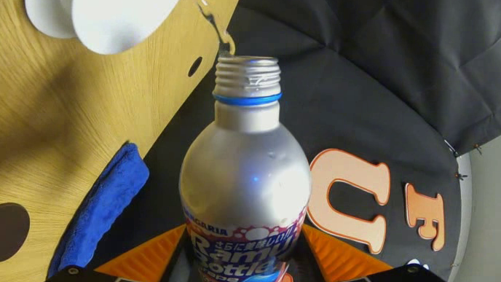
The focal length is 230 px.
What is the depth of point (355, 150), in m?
0.65
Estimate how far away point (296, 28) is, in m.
0.68
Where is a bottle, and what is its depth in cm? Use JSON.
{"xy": [245, 192], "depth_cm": 8.3}
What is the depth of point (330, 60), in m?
0.70
